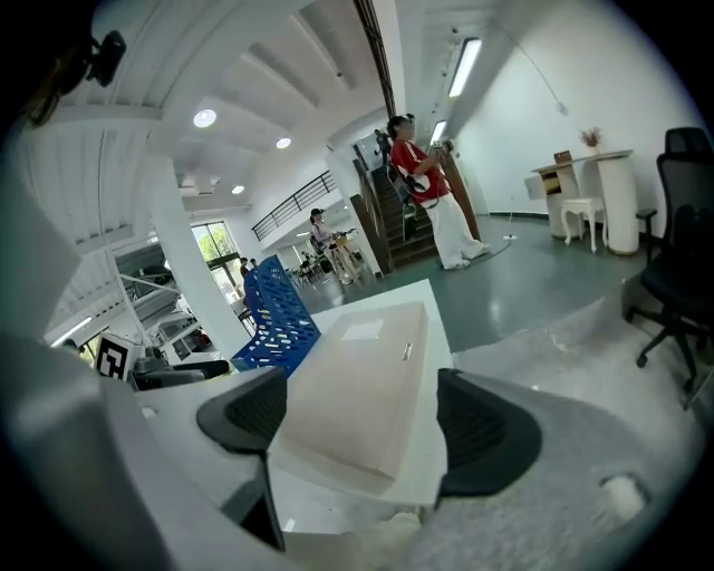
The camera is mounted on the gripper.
line length the folder near (363, 392) to the spot at (403, 293) - 1.4 ft
the holder near (273, 313) vs the folder near (363, 392) depth delta - 0.7 ft
the spot at (337, 132) camera distance - 17.7 ft
the spot at (395, 170) depth estimate - 4.6 ft
